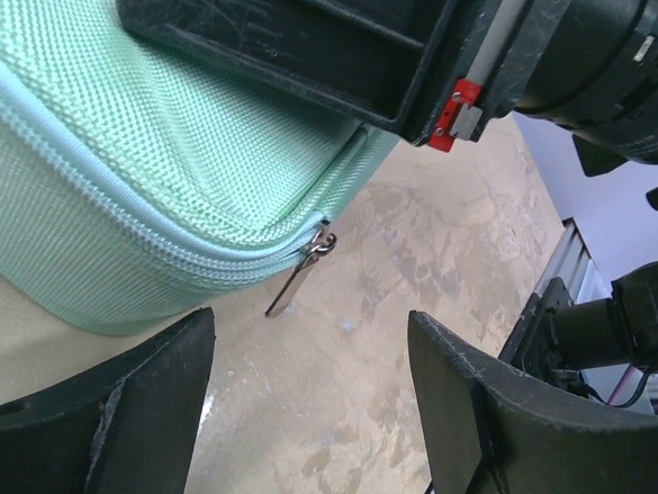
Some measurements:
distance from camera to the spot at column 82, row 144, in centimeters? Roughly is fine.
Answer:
Approximately 8 centimeters
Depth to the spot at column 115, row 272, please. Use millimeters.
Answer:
Approximately 109 millimeters
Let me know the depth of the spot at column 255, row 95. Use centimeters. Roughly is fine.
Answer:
Approximately 13 centimeters
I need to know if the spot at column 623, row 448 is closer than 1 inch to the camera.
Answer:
No
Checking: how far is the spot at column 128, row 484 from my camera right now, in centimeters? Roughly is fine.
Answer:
Approximately 9 centimeters
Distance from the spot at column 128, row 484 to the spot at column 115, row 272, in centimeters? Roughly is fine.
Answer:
Approximately 5 centimeters
